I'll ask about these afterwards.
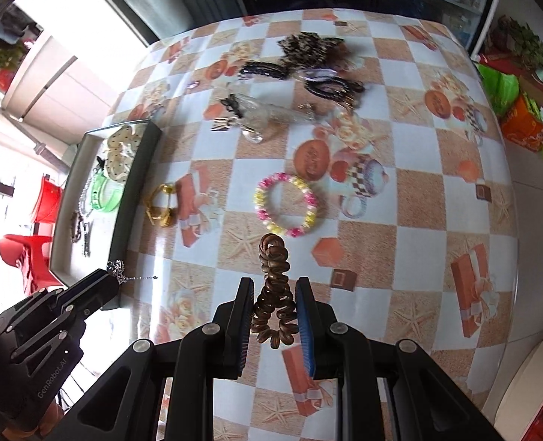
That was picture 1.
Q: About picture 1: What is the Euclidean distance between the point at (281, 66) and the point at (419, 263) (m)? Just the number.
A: 0.314
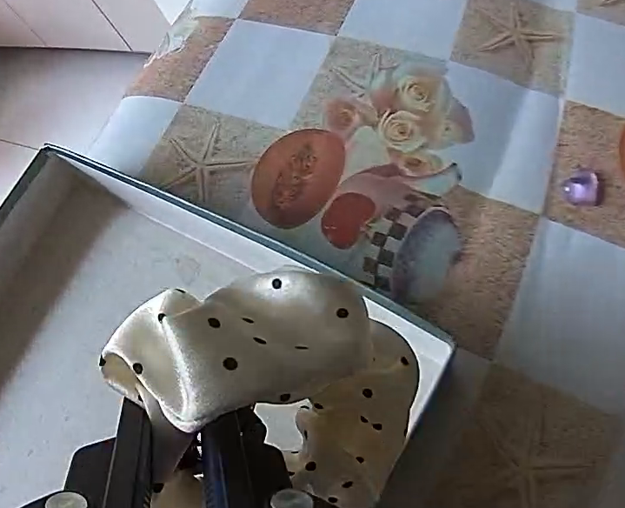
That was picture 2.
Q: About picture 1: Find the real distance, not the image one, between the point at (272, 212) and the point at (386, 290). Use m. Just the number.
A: 0.146
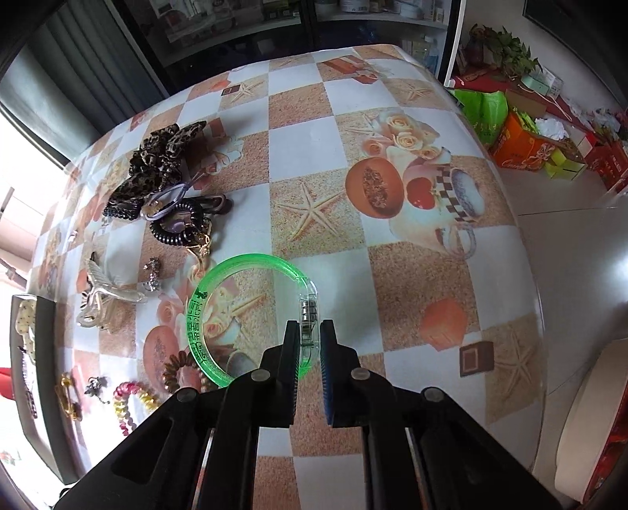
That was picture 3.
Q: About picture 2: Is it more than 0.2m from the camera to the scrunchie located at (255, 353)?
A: No
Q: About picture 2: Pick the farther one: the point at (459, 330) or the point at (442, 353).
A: point at (459, 330)
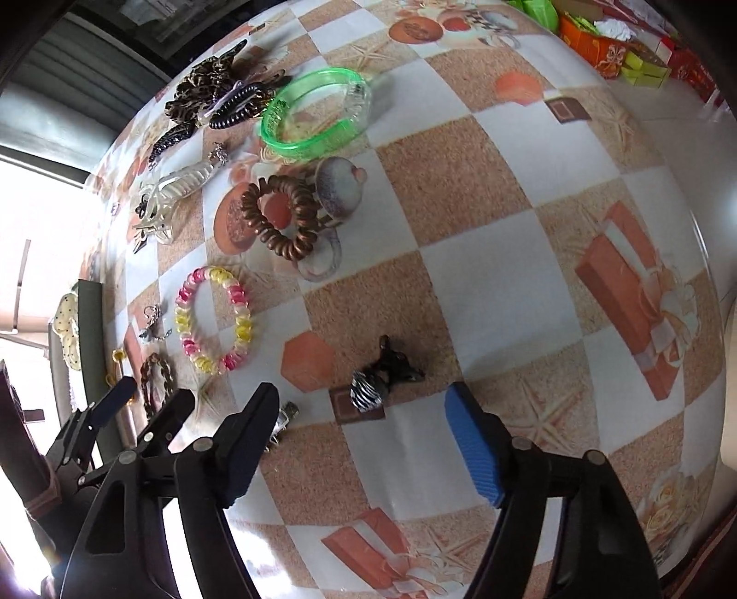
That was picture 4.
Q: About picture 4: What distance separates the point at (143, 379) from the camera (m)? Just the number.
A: 0.183
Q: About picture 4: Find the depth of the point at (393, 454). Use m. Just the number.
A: 0.126
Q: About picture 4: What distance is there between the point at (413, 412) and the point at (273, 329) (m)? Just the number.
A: 0.085
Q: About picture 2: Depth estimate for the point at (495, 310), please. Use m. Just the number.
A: 0.205
